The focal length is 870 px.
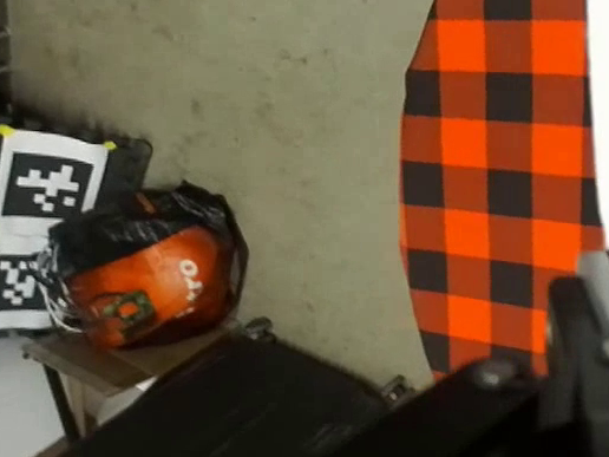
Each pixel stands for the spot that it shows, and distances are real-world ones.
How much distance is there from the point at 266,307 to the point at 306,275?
166 millimetres

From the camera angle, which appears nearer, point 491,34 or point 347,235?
point 491,34

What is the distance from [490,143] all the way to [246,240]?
1404mm

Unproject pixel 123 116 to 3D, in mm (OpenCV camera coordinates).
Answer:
(-420, -268, 2157)

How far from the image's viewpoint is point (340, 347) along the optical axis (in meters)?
2.017

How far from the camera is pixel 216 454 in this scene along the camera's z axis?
1.780 meters

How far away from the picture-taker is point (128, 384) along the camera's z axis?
1985 mm

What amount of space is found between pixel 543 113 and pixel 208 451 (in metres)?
1.297

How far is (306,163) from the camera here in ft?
6.217

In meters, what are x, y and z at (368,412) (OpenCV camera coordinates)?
(0.144, 0.407, 1.925)

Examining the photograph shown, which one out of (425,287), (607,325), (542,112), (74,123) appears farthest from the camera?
(74,123)

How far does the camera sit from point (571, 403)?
120mm

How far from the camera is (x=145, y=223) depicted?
200.3 centimetres

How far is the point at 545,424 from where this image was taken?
117 mm

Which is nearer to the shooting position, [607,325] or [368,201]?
[607,325]

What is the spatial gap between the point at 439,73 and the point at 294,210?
125.9 centimetres

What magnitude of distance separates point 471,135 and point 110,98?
5.205 feet

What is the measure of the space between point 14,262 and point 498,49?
1.760 m

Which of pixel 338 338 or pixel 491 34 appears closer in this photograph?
pixel 491 34

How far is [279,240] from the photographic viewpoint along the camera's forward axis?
79.44 inches

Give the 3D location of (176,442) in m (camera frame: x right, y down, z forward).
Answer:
(-0.247, 0.425, 1.798)

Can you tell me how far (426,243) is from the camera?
2.554 feet

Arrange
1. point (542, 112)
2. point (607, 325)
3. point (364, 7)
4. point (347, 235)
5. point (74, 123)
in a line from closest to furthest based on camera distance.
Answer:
point (607, 325), point (542, 112), point (364, 7), point (347, 235), point (74, 123)
